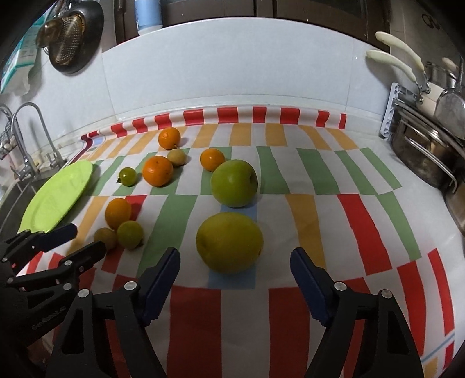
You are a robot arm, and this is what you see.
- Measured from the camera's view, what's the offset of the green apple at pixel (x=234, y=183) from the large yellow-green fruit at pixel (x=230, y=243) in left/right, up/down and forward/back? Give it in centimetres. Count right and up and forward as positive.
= [+0.3, +4.4, +4.9]
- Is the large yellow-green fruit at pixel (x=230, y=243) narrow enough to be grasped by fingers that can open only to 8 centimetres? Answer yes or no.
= Yes.
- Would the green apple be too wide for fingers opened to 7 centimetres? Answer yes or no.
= No.
